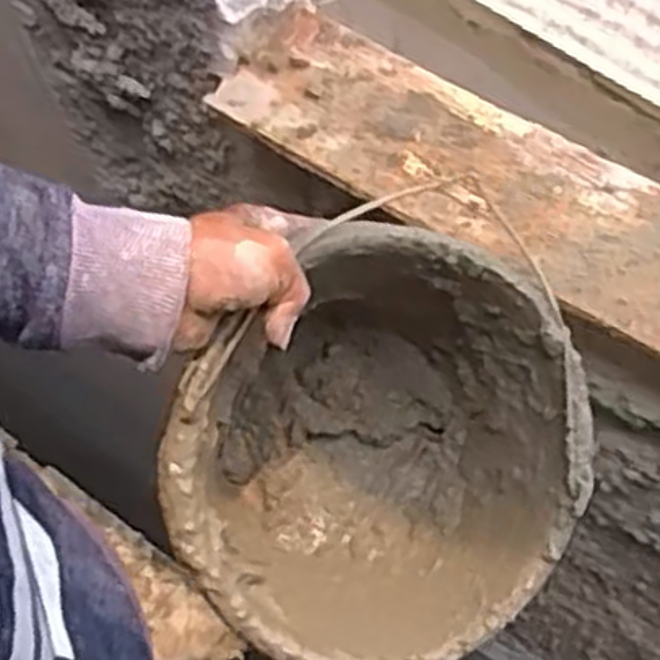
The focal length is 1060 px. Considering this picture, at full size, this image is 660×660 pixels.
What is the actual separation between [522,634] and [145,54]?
0.85 meters

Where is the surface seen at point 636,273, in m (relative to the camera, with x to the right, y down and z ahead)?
(0.197, -0.036, 0.670)

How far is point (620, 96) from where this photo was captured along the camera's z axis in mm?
2063

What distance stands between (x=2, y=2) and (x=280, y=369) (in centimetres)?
43.1

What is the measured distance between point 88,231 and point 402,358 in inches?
11.00

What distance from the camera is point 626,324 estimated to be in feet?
2.13

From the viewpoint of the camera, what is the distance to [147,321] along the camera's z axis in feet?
1.68

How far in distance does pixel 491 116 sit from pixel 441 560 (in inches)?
12.35

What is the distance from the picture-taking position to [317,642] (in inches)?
22.63

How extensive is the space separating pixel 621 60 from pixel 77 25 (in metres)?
1.44

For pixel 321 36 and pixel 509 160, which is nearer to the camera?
pixel 509 160

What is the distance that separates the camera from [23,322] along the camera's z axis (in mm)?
502

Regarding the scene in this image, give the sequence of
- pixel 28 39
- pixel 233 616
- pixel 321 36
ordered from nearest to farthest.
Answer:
pixel 233 616 < pixel 321 36 < pixel 28 39

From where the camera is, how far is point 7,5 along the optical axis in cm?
93.0

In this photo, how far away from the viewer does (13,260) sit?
1.593 feet

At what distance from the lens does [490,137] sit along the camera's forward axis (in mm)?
743

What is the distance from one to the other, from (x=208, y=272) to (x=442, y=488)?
0.27m

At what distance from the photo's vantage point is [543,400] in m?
0.63

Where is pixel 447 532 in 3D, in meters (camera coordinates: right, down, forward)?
(0.077, 0.132, 0.681)

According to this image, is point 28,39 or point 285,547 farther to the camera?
point 28,39

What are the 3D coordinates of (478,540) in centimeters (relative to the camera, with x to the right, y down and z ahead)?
(9.3, 13.2, 65.1)

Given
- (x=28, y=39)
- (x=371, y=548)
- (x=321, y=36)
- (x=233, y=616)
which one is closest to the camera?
(x=233, y=616)
